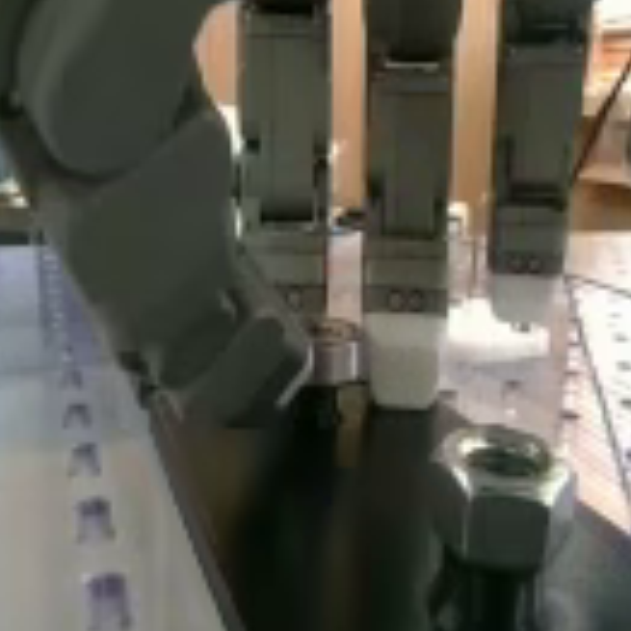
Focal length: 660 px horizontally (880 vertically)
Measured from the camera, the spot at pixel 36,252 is 36.9 centimeters away.
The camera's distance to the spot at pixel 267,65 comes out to 14.6 centimeters.
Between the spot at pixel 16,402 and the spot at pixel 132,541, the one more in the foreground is the spot at pixel 132,541.
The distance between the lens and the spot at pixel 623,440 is 16.3 centimeters.
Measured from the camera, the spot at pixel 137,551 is 12.1 centimeters away.
